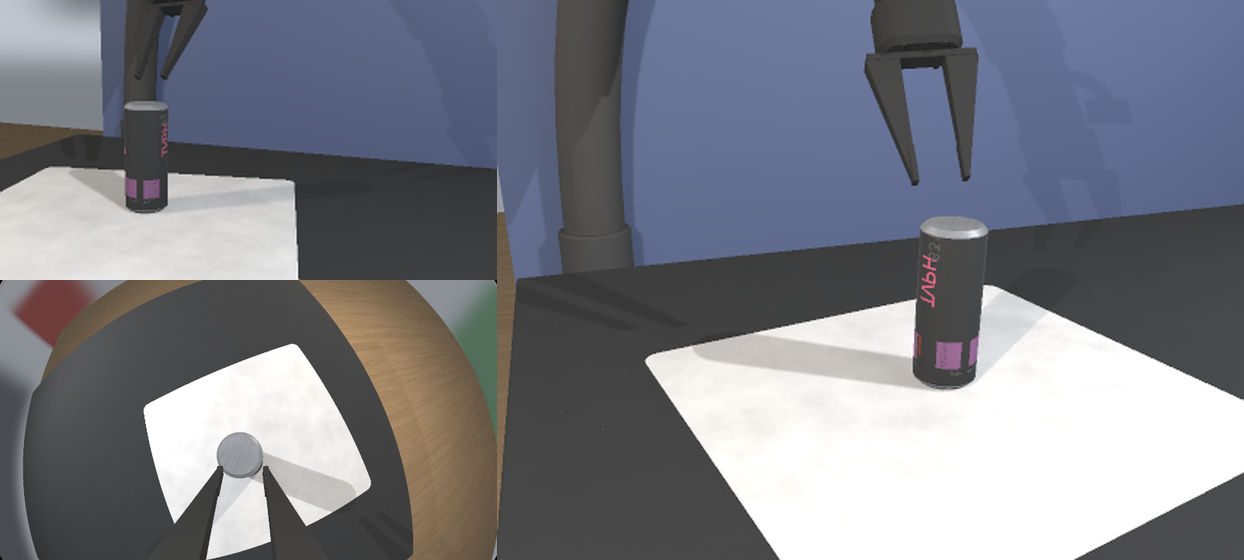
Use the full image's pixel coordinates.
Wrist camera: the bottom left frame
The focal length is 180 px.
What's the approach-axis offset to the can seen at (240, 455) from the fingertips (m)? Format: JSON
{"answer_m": 0.034}
